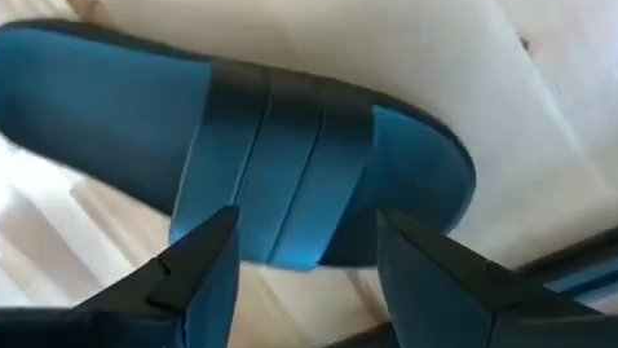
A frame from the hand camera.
foreground pick, the spot at (533,221) vs the spot at (273,317): the spot at (533,221)
the spot at (486,136) camera range: 22.2 centimetres
viewer distance to the spot at (458,278): 7.1 centimetres
extra depth of the spot at (101,286) over the spot at (548,26): 9.5 centimetres
straight-line distance the spot at (458,278) to the spot at (548,26): 17.7 centimetres
measured depth of the spot at (363,250): 22.6 centimetres
